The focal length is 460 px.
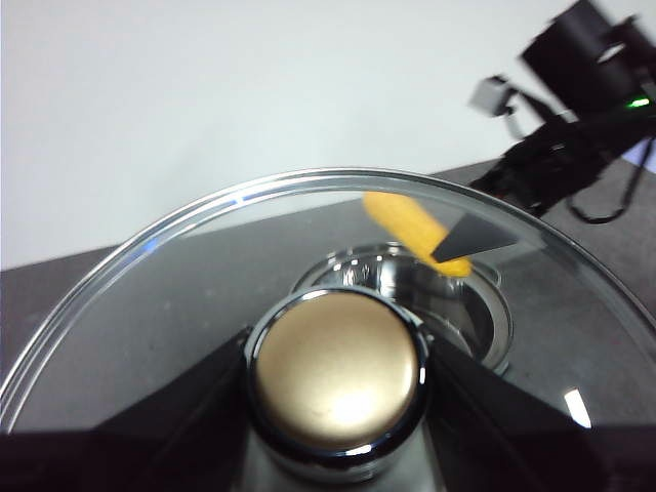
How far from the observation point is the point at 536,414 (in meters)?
0.083

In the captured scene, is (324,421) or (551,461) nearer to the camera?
(551,461)

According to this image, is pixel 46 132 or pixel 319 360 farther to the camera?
pixel 46 132

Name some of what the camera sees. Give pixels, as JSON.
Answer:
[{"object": "glass lid", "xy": [155, 267]}]

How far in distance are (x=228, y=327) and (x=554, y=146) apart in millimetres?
474

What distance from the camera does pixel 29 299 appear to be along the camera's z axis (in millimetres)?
714

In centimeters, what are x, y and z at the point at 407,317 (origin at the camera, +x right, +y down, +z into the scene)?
(1.6, 1.6, 10.6)

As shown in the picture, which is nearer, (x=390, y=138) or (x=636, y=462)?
(x=636, y=462)

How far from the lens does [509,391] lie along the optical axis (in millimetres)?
92

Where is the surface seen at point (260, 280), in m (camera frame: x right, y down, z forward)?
(-0.119, 0.054, 0.740)

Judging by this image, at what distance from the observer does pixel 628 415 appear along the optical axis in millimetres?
533

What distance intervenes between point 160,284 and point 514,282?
0.554 meters

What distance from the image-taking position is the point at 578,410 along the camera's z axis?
541 mm

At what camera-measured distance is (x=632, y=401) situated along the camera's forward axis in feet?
1.799

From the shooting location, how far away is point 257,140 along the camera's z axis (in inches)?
32.44

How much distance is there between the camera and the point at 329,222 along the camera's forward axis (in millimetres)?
873

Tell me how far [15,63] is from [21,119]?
8.0 cm
